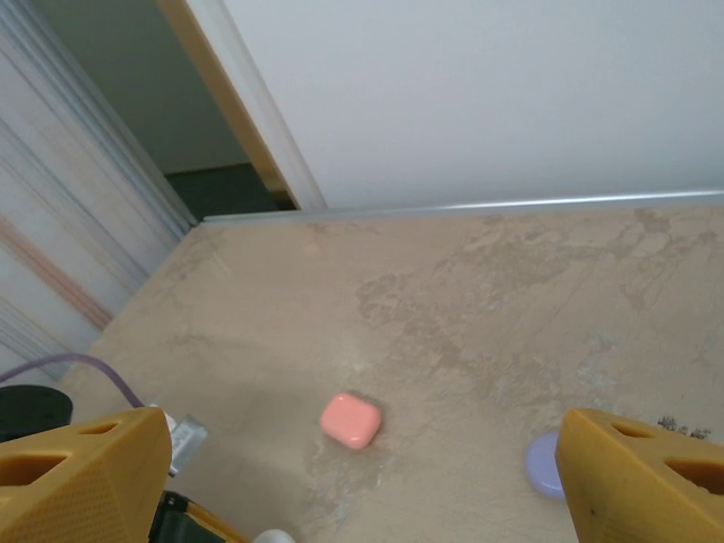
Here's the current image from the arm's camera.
Please determine how far apart the small rounded purple charging case at (545, 466) and the surface at (543, 49) are. I need it in cm.
=> 45.3
Please report the distance between the lens and the small rounded purple charging case at (545, 466). I need it in cm.
=> 33.4
Which of the surface at (35, 457) and the surface at (543, 49) is at the greater distance from the camera?
=> surface at (543, 49)
farther from camera: the surface at (462, 174) than the surface at (674, 491)? Reply YES or NO.
=> YES
